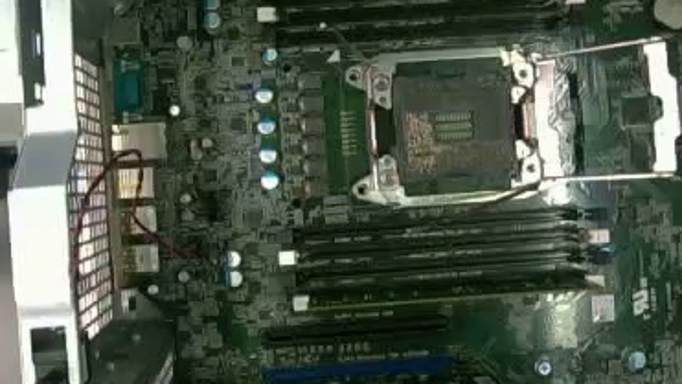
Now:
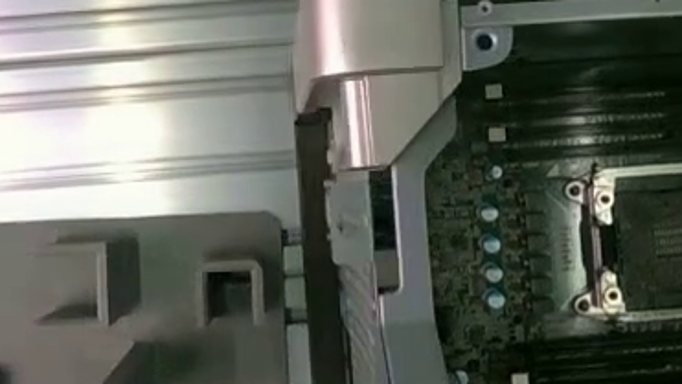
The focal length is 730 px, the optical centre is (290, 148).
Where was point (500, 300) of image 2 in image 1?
[274, 181]
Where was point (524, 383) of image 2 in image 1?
[291, 259]
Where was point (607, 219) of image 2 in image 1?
[385, 103]
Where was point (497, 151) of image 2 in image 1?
[270, 33]
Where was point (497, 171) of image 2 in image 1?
[271, 54]
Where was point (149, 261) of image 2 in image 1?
out of view
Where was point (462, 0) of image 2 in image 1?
out of view
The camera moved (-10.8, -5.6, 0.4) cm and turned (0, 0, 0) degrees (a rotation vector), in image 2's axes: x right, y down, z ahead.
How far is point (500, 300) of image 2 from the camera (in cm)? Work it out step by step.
Match in image 1: (274, 181)
Lens distortion: small
With the camera's turn undone = (274, 181) rotated by (0, 0, 0) degrees = (274, 181)
Parallax in x = 274 - 500 = -226 px
Pixels from centre = 274 - 290 = -16 px
Depth = (focal length * move right - pixels from centre * move ahead) / parallax = (730 * (-10.8) - (-16) * 0.4) / (-226) = (-7884 - (-6.4)) / (-226) = -7877.6 / (-226) = 34.9 cm
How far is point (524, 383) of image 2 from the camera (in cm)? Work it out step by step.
Match in image 1: (291, 259)
Lens distortion: small
With the camera's turn undone = (291, 259) rotated by (0, 0, 0) degrees = (291, 259)
Parallax in x = 291 - 524 = -233 px
Pixels from centre = 291 - 290 = 1 px
Depth = (focal length * move right - pixels from centre * move ahead) / parallax = (730 * (-10.8) - 1 * 0.4) / (-233) = (-7884 - 0.4) / (-233) = -7884.4 / (-233) = 33.8 cm
